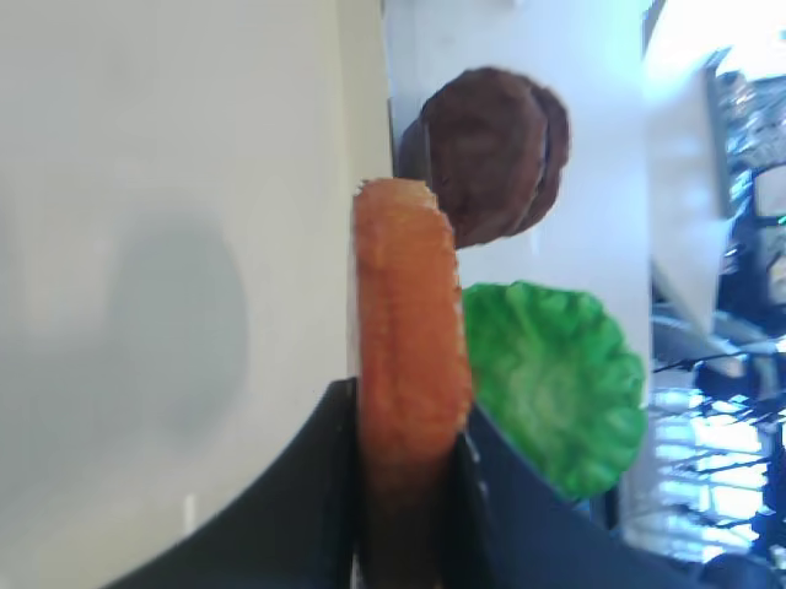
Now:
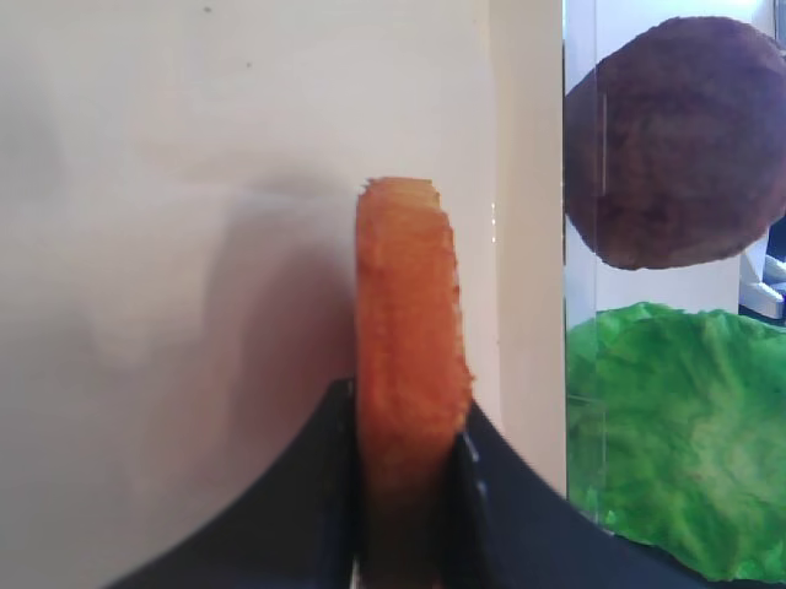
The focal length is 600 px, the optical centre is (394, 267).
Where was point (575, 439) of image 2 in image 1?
hidden
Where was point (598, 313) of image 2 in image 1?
hidden
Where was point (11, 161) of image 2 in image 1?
out of view
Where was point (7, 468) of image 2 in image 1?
out of view
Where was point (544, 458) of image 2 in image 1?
hidden
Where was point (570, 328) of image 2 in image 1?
hidden
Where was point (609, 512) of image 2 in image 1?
hidden
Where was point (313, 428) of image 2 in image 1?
on the gripper
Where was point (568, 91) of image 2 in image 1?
[404, 123]
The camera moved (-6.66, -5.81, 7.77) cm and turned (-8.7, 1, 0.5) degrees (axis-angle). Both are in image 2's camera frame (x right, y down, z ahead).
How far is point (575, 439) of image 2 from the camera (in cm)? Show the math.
Same point in image 1: hidden, so can't triangulate
Estimated depth ≈ 26.1 cm
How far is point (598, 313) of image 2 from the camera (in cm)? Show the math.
Same point in image 1: hidden, so can't triangulate
Estimated depth ≈ 26.9 cm
